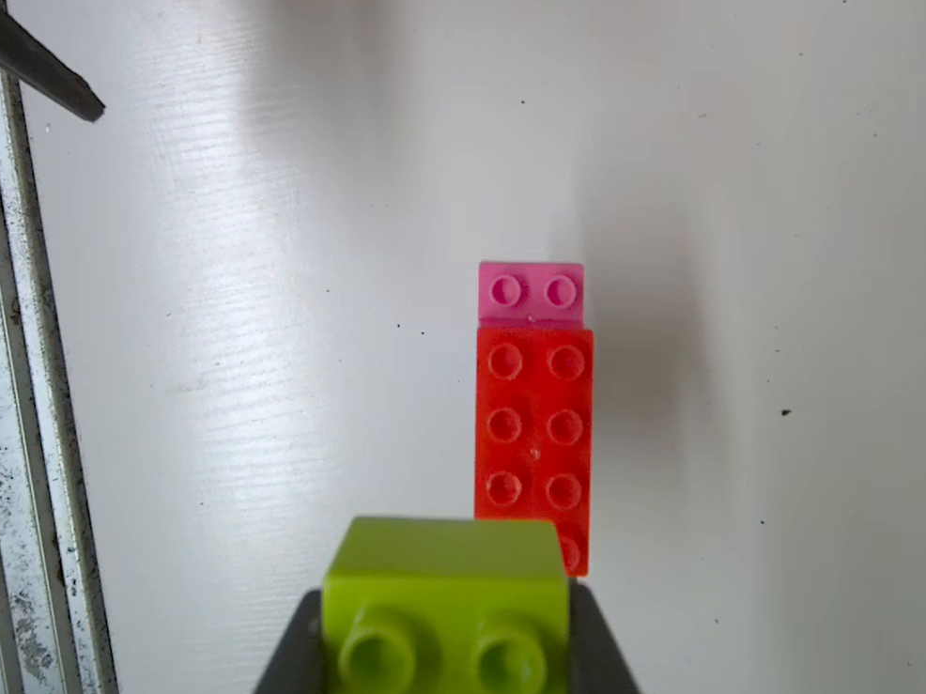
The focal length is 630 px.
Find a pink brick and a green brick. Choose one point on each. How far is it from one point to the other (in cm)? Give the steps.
Pink brick: pixel (530, 294), depth ≈ 19.4 cm
Green brick: pixel (442, 595), depth ≈ 7.7 cm
Offset across the image ≈ 4.3 cm
Depth offset = 19.4 - 7.7 = 11.7 cm
Distance = sqrt(offset across the image^2 + depth offset^2) = sqrt(4.3^2 + 11.7^2) = 12.5 cm
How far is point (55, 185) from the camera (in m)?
0.296
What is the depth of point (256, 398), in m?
0.295
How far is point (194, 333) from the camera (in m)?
0.295
